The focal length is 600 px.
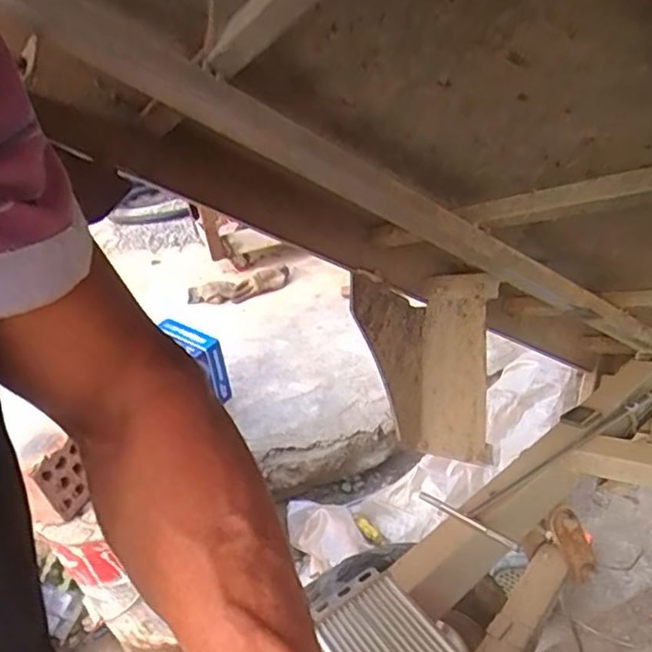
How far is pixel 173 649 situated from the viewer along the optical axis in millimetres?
1045

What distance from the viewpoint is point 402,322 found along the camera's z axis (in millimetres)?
776

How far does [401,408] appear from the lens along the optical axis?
755mm

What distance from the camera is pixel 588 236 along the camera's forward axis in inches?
22.75

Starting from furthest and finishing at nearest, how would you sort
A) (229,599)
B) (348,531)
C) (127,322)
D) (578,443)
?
(348,531) > (578,443) > (127,322) > (229,599)

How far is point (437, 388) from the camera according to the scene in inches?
29.62

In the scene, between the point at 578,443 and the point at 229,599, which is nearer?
the point at 229,599

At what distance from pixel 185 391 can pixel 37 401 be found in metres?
0.07

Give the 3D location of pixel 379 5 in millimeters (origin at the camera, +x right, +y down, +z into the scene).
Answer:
(32, -181, 364)

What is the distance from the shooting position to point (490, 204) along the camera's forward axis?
0.55 m

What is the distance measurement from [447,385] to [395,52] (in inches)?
16.86

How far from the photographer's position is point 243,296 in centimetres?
188.5

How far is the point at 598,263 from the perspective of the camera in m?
0.65

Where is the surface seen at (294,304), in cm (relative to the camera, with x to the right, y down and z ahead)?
(-8.6, -5.6, 179.6)

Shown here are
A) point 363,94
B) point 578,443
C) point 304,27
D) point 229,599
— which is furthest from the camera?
point 578,443

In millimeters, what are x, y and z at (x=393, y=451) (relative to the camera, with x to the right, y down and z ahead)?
(168, 309, 1451)

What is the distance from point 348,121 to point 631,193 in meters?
0.23

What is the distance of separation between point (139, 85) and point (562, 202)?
13.09 inches

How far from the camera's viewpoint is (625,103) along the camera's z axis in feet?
1.26

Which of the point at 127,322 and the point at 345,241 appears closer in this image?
the point at 127,322

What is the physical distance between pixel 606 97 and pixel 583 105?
0.05m

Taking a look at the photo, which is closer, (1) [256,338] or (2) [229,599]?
(2) [229,599]

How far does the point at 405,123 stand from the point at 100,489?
13.25 inches
